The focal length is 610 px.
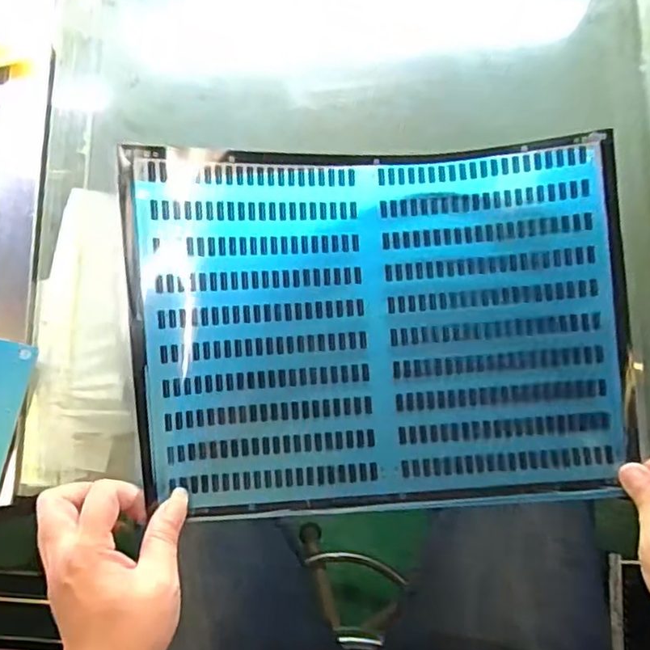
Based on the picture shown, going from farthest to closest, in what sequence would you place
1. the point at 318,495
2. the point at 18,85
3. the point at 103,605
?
the point at 18,85, the point at 318,495, the point at 103,605

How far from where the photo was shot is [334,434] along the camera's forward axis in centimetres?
40.7

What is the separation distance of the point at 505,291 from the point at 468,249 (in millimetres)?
38

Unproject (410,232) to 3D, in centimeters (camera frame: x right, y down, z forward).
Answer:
(5.8, -6.2, 42.9)

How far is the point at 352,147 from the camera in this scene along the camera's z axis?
18.04 inches

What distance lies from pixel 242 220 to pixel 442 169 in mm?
144

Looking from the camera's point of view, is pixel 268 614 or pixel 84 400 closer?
pixel 84 400

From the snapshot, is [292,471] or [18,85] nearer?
[292,471]

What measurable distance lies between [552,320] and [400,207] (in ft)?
0.421

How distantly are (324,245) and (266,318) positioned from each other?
0.064 meters

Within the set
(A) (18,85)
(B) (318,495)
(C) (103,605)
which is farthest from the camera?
(A) (18,85)

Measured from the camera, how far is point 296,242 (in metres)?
0.417

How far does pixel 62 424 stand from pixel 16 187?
0.180m

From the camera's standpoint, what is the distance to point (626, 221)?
0.442 meters

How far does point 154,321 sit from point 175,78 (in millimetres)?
204

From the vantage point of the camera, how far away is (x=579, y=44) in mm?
471

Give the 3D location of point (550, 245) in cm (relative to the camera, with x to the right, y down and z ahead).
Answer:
(15.1, -5.2, 42.2)

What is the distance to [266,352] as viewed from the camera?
0.411 meters

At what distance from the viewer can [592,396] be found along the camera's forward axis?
41.0 cm

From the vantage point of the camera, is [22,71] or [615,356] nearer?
[615,356]

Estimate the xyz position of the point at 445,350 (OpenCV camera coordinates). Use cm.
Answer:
(8.1, 1.9, 41.7)

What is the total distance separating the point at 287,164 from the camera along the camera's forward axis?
16.30 inches

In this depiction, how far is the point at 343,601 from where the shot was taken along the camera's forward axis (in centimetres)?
105.1
